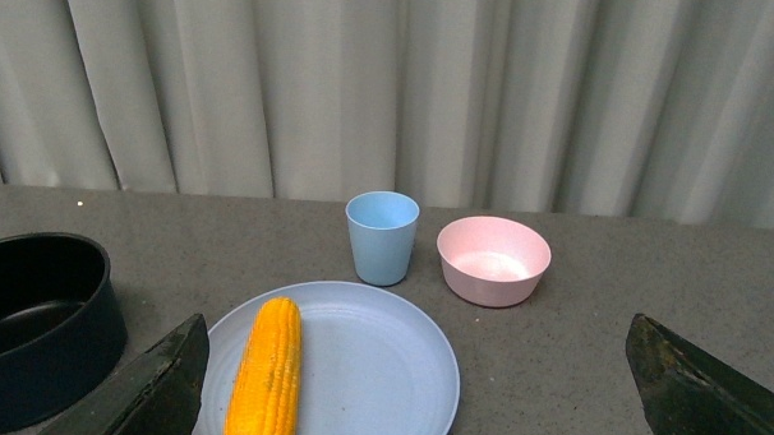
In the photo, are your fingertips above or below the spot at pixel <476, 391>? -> above
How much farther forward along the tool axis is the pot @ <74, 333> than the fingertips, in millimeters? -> 221 mm
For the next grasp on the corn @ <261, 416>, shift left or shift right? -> left
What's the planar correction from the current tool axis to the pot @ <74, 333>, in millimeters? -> left: 239 mm, then down: 213 mm
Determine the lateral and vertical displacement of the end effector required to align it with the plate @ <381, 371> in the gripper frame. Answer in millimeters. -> right: 5 mm, then down: 276 mm
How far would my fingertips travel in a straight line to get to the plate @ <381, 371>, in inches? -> 14.5 in
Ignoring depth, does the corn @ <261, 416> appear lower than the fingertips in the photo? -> yes
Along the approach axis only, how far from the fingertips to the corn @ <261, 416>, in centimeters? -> 16.1 cm
